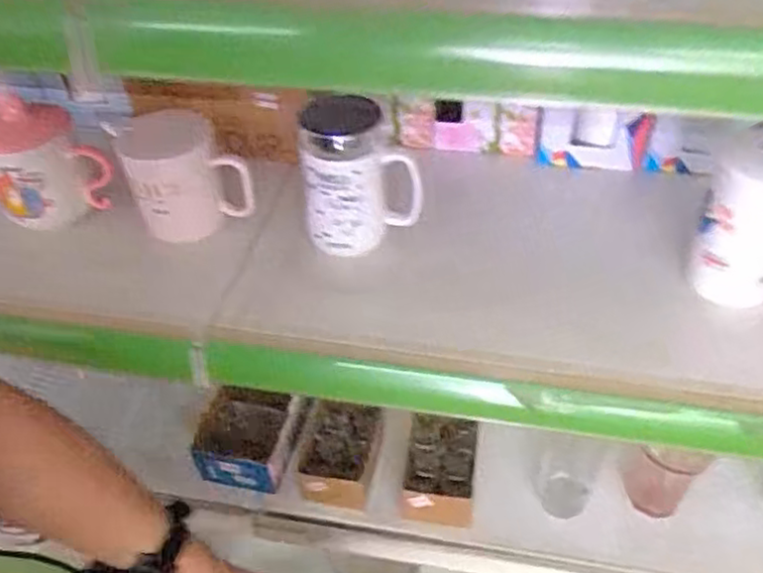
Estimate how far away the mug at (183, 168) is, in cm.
66.2
